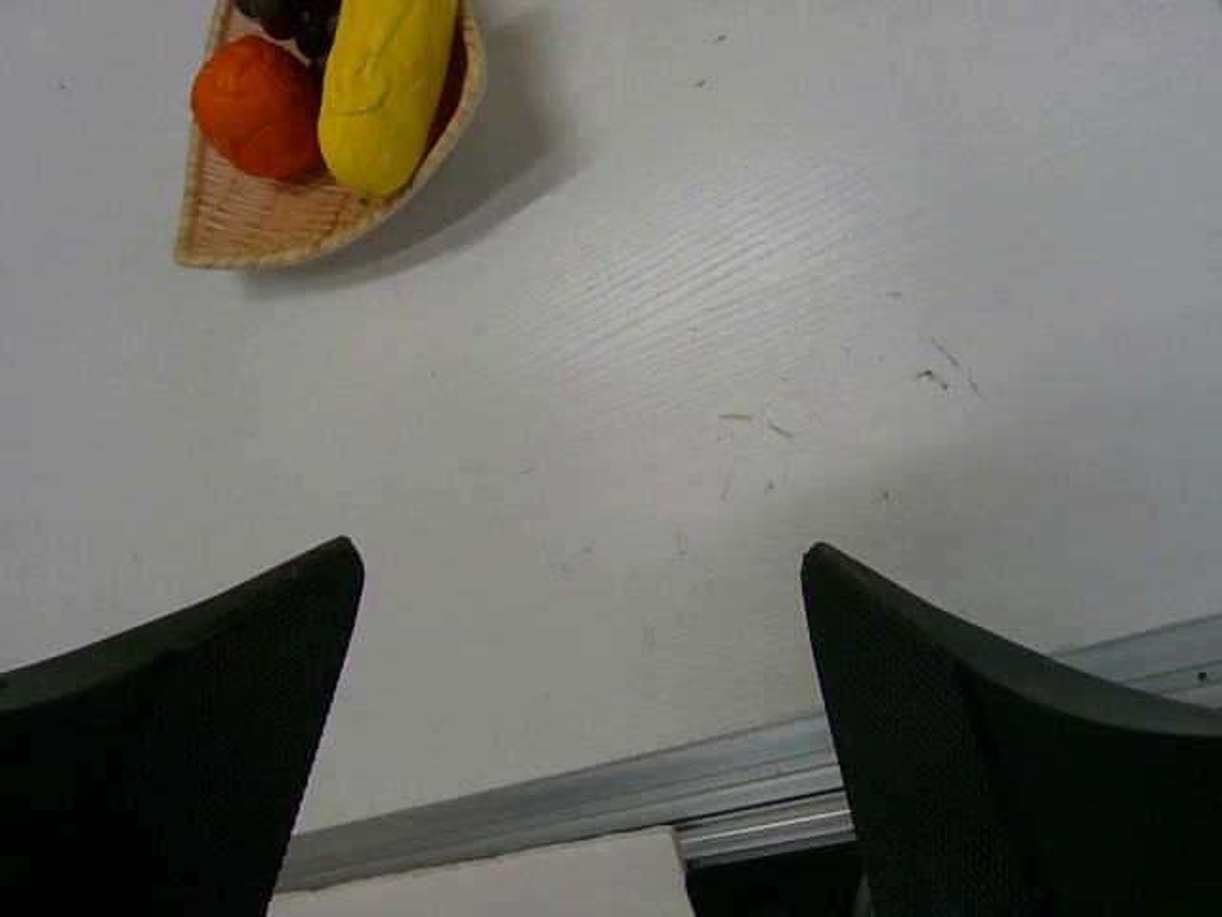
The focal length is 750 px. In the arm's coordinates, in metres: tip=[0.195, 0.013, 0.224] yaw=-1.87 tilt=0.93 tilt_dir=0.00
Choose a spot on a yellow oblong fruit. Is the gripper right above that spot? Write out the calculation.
Yellow oblong fruit: at (388, 62)
Spot straight below the gripper: (765, 499)
Offset right in the image ~ -0.148 m
Offset up in the image ~ 0.189 m
Image right, in the arm's axes = (cos(yaw), sin(yaw)) = (cos(-1.87), sin(-1.87)) = (-0.295, -0.956)
Image up, in the arm's axes = (-sin(yaw), cos(yaw)) = (0.956, -0.295)
Move = offset right * image right + offset up * image up = -0.148 * (-0.295, -0.956) + 0.189 * (0.956, -0.295) = (0.224, 0.086) m
Goal = tip + move = (0.195, 0.013) + (0.224, 0.086) = (0.419, 0.099) m
Distance to move = sqrt(0.224**2 + 0.086**2) = 0.240 m
Lined up (within 0.02 m)? 0.240 >= 0.02, so no
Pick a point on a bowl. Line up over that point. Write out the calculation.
Bowl: at (239, 220)
Spot straight below the gripper: (765, 499)
Offset right in the image ~ -0.297 m
Offset up in the image ~ 0.153 m
Image right, in the arm's axes = (cos(yaw), sin(yaw)) = (cos(-1.87), sin(-1.87)) = (-0.295, -0.956)
Image up, in the arm's axes = (-sin(yaw), cos(yaw)) = (0.956, -0.295)
Move = offset right * image right + offset up * image up = -0.297 * (-0.295, -0.956) + 0.153 * (0.956, -0.295) = (0.234, 0.239) m
Goal = tip + move = (0.195, 0.013) + (0.234, 0.239) = (0.429, 0.252) m
Distance to move = sqrt(0.234**2 + 0.239**2) = 0.334 m
Lined up already (within 0.02 m)? 0.334 >= 0.02, so no
